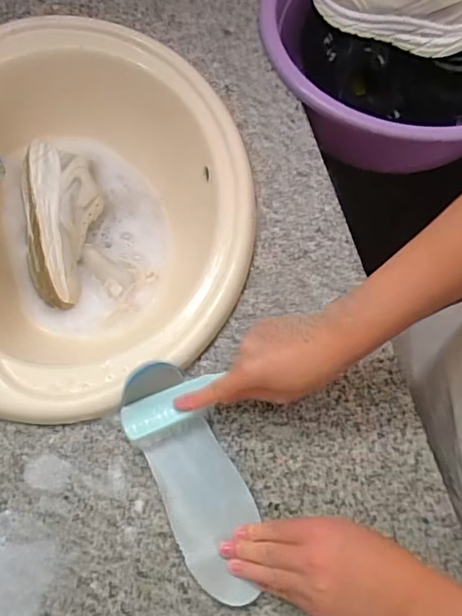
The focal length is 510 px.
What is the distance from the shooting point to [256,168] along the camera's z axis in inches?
24.58

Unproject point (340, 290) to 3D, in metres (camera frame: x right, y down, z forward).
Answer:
(0.120, -0.020, 0.578)

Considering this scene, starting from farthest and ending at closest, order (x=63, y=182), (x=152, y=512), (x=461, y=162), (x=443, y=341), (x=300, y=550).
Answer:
(x=461, y=162), (x=63, y=182), (x=443, y=341), (x=152, y=512), (x=300, y=550)

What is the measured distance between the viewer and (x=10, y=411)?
1.601 ft

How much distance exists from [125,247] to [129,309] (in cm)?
10.3

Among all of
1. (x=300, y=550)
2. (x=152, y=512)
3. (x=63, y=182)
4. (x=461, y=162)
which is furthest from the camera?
(x=461, y=162)

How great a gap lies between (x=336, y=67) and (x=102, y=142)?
1.191 ft

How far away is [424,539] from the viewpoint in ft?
1.635

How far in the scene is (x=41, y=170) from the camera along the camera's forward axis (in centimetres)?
64.5

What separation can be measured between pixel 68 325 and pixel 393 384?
390mm

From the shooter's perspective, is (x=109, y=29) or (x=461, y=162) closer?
(x=109, y=29)

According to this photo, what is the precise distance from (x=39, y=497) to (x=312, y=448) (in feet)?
0.884

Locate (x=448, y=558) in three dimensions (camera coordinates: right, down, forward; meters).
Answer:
(0.197, 0.229, 0.494)

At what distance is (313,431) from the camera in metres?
0.524

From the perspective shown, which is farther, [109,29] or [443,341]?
[109,29]

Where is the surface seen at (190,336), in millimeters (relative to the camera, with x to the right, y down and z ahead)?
(-45, 30, 538)

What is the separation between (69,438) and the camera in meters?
0.496

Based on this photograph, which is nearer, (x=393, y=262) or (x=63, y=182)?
(x=393, y=262)

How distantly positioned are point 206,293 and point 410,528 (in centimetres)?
30.3

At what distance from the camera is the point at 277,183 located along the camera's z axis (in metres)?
0.620

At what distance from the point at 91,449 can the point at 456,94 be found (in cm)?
68.1

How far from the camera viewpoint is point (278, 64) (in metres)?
0.682

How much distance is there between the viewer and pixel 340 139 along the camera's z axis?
0.751 metres
